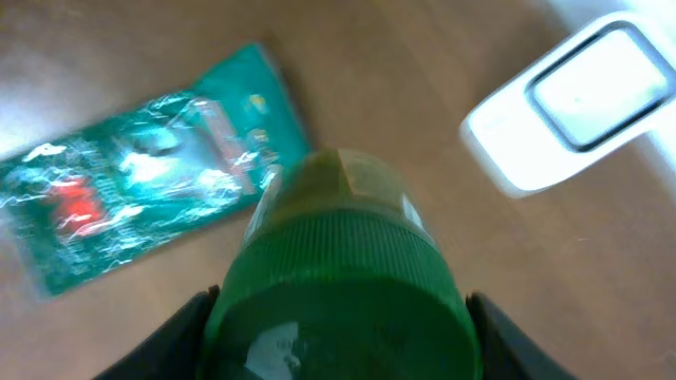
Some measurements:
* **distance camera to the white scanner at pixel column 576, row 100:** 267 mm.
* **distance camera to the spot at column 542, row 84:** 273 mm.
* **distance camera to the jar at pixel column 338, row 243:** 73 mm.
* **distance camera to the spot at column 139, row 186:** 327 mm.
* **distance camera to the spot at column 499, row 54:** 349 mm.
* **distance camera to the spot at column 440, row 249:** 329 mm.
